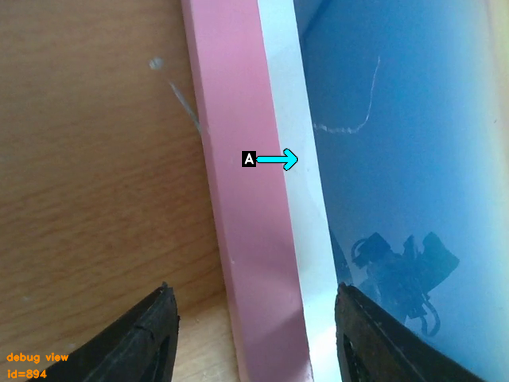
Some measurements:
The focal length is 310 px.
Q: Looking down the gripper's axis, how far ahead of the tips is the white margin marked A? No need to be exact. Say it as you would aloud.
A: Four centimetres.
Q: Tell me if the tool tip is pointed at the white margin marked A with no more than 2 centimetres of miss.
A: No.
